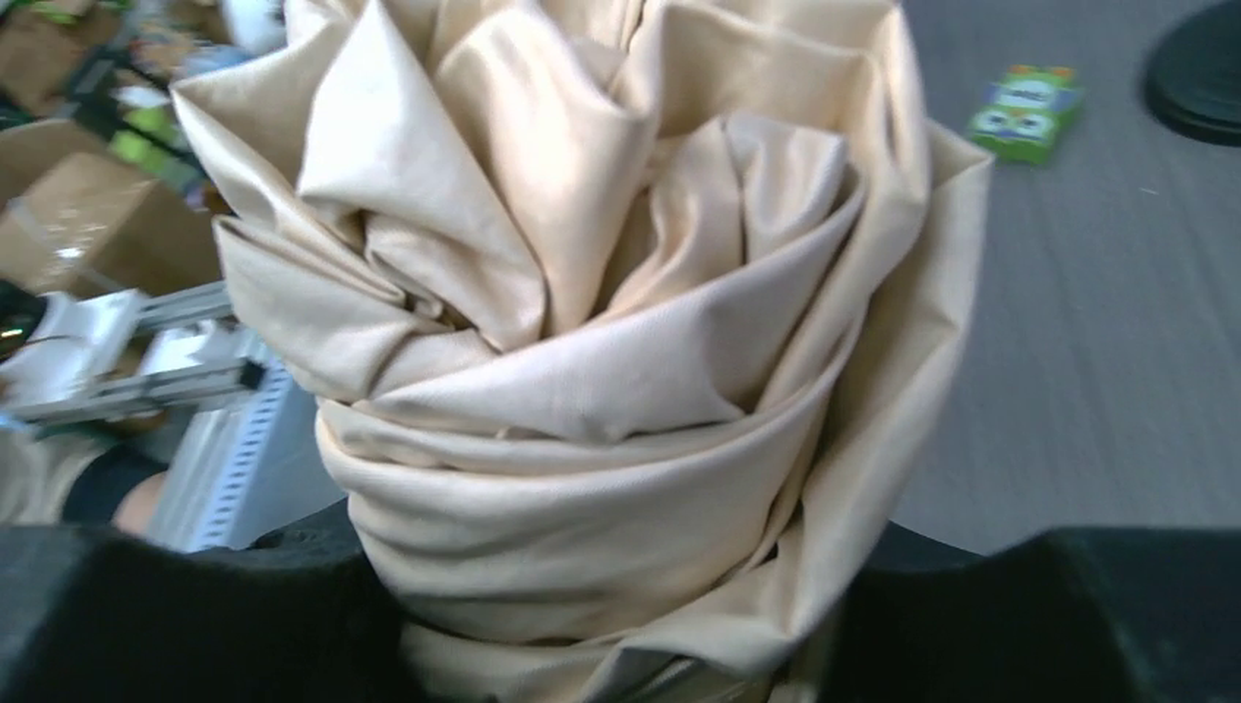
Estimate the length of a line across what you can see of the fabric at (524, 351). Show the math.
Physical size ≈ 8.0 cm
Edges: (278, 351), (959, 351)
Size in pixels = 959 − 278 = 681 px
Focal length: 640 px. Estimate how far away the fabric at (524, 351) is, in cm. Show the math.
Depth = focal length × physical size ÷ size in pixels = 640 × 8.0 ÷ 681 = 7.5 cm
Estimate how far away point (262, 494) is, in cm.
55.4
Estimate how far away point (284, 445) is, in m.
0.575
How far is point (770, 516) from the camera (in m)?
0.077
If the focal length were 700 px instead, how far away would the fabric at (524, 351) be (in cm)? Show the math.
Depth = focal length × physical size ÷ size in pixels = 700 × 8.0 ÷ 681 = 8.2 cm
